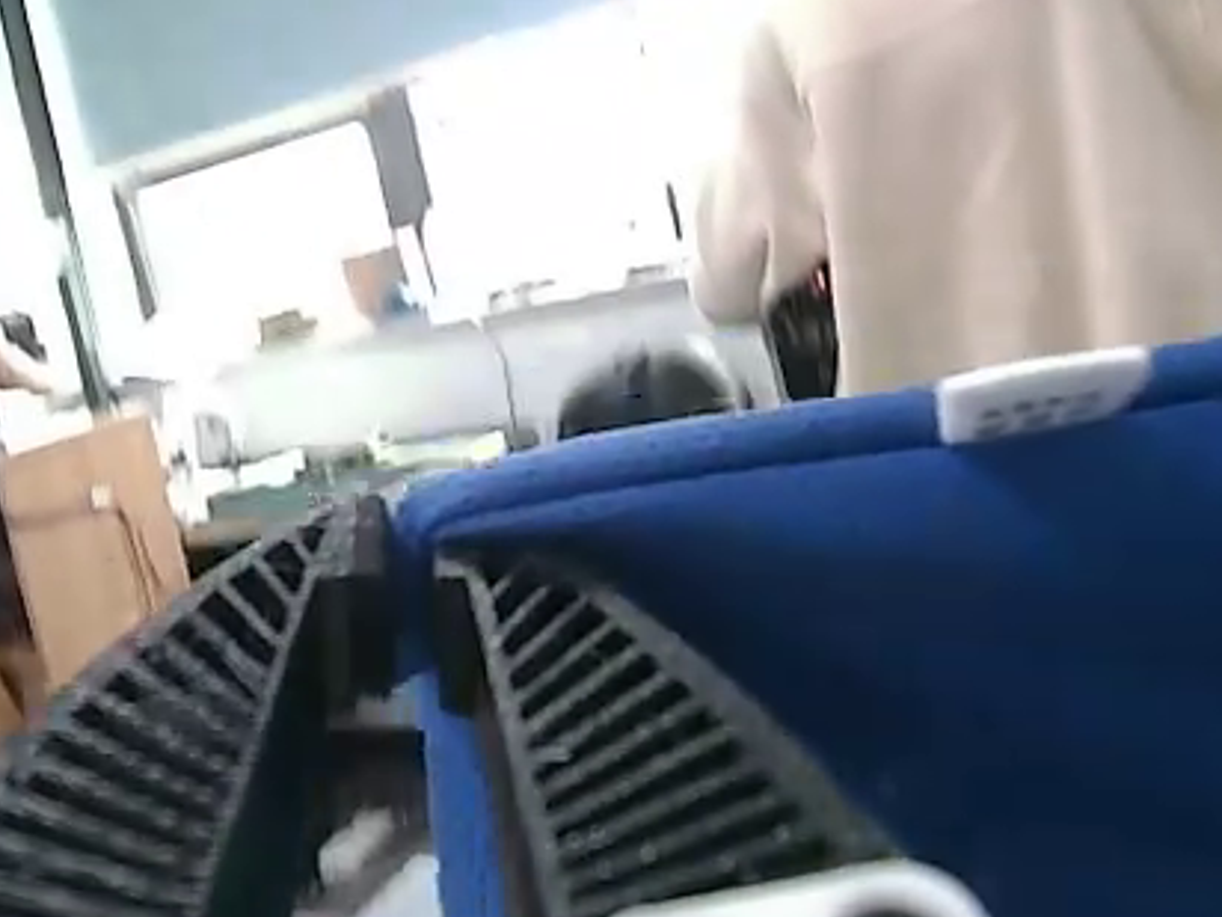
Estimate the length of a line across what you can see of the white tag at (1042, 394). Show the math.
Actual size: about 2.0 cm
Opposite edges: (938, 416), (1150, 373)
Size in pixels = sqrt((1150 - 938)^2 + (416 - 373)^2) = 216 px
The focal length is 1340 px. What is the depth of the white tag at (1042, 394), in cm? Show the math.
Depth = focal length * actual size / size in pixels = 1340 * 2.0 / 216 = 12.4 cm
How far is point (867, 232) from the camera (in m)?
1.01
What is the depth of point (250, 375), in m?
2.98
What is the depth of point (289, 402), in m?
2.92
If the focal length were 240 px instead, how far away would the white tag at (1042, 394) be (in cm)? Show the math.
Depth = focal length * actual size / size in pixels = 240 * 2.0 / 216 = 2.2 cm
